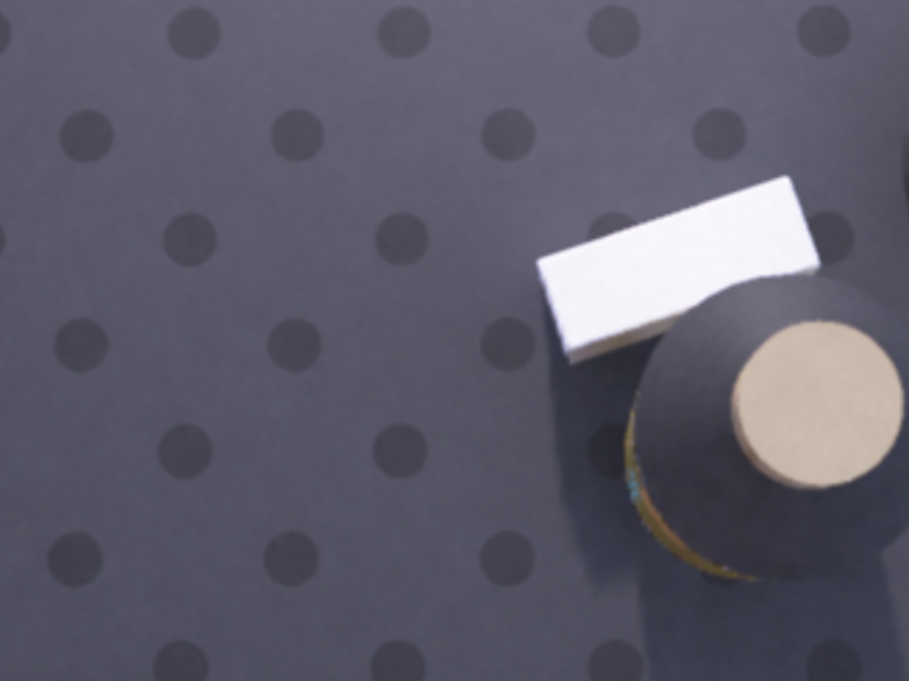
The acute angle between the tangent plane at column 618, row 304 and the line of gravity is 90 deg.
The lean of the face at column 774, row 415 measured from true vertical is 90 deg.
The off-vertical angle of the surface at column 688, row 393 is 35 deg.
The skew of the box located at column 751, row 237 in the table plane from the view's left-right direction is 18 deg.
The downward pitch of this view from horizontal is 80 deg.
